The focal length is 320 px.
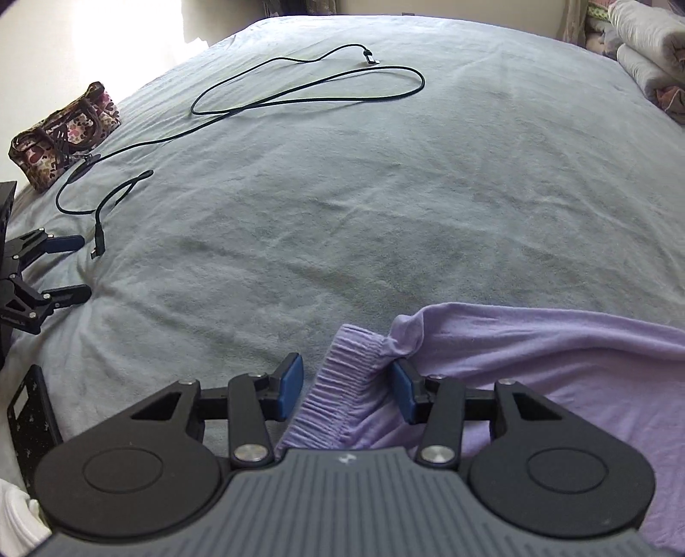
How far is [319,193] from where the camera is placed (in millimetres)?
243

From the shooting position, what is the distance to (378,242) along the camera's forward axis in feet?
0.677

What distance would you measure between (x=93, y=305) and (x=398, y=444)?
25.9cm

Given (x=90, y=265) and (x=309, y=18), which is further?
(x=309, y=18)

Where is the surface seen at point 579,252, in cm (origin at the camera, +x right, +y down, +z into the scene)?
(16.7, -2.3, 18.2)

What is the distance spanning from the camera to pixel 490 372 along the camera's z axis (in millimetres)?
128

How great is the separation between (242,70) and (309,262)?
58.8 cm

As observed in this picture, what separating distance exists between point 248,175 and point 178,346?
0.169m

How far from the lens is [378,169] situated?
0.831 ft

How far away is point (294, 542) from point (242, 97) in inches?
20.86

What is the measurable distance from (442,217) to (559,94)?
396 mm

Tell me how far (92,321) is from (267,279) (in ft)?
0.517

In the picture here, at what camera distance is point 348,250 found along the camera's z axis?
0.205m

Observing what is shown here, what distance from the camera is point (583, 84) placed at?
1.292 feet

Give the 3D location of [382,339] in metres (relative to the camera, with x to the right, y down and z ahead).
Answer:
(0.016, 0.023, 0.138)

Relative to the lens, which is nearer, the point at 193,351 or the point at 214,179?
the point at 193,351

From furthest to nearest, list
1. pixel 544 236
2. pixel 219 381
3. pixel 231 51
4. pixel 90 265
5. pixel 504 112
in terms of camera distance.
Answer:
pixel 231 51 > pixel 504 112 > pixel 90 265 > pixel 544 236 > pixel 219 381

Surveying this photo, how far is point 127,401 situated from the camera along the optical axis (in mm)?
156

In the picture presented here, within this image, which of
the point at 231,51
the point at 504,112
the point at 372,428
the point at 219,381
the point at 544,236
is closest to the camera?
the point at 372,428

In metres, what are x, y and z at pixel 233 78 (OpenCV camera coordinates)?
(-0.223, -0.413, 0.512)

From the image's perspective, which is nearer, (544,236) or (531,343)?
(531,343)

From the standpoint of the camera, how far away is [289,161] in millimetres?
275

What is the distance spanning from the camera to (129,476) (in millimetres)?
42
